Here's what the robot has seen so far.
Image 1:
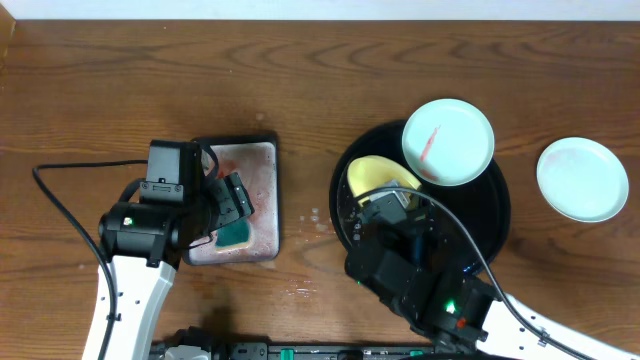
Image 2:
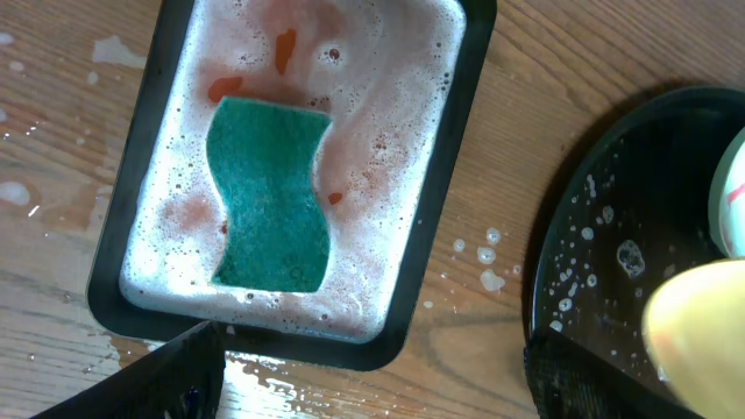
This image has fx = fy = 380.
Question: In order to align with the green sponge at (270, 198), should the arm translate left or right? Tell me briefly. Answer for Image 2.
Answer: Should be left.

